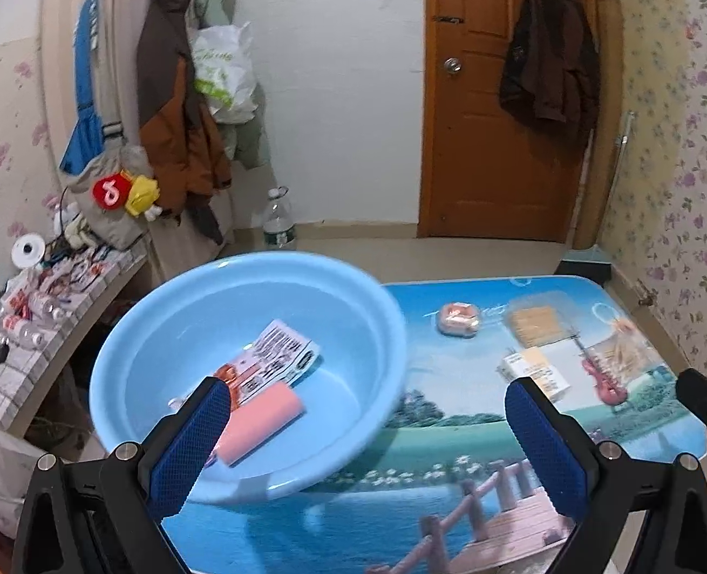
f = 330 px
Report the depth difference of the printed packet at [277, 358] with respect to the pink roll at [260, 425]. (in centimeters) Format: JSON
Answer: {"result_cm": 7.4}
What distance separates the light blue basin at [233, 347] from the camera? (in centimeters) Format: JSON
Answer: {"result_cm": 32.0}
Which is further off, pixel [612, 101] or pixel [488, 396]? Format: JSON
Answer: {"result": "pixel [612, 101]"}
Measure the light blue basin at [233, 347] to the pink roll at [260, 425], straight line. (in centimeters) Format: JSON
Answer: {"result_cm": 11.1}
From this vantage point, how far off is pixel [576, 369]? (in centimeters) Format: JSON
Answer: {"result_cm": 28.5}
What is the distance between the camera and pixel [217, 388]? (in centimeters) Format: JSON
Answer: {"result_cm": 9.8}
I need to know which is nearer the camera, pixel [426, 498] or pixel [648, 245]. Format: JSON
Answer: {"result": "pixel [426, 498]"}
